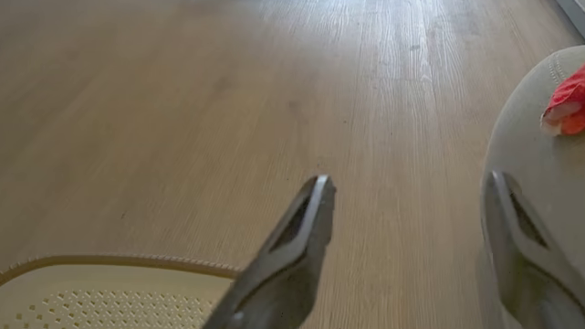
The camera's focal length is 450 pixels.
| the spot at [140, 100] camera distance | 100.5 centimetres |
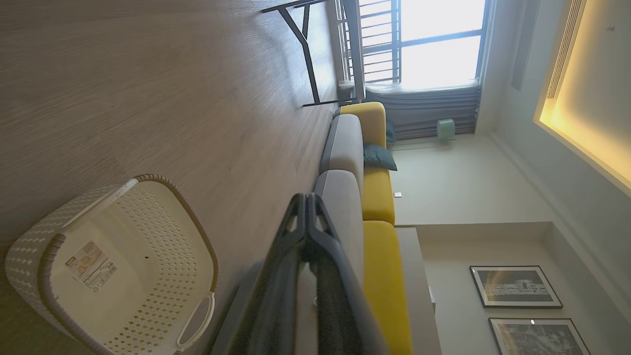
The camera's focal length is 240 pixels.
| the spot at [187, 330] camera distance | 43.4 centimetres |
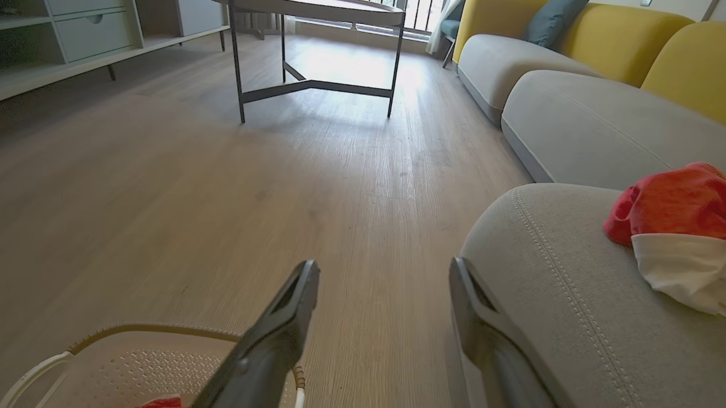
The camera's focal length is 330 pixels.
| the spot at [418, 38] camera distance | 353.0 centimetres |
